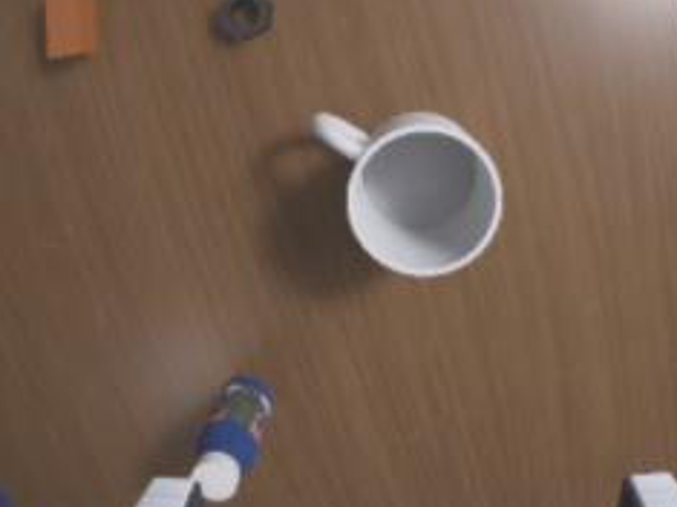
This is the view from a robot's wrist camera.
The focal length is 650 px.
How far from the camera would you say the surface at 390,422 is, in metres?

0.51

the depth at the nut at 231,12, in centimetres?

42

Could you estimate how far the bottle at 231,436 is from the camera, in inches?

17

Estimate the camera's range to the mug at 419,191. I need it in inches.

18

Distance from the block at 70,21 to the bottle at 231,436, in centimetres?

31

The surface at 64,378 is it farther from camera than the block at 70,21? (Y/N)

Y

